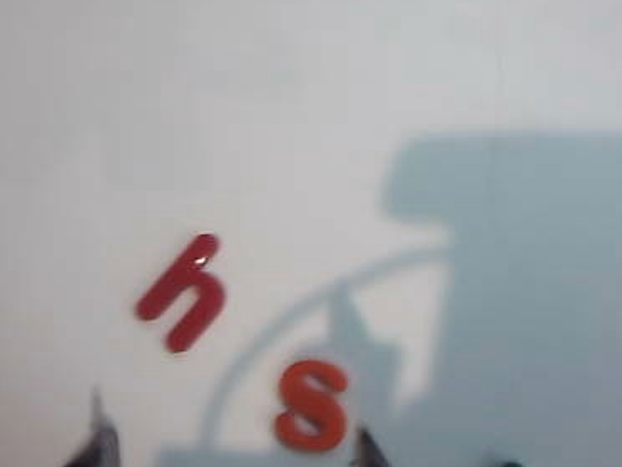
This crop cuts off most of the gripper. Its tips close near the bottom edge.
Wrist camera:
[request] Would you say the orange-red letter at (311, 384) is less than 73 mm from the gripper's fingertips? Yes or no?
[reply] No
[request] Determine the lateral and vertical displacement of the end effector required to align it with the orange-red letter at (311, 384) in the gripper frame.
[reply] Right 9 mm, down 90 mm
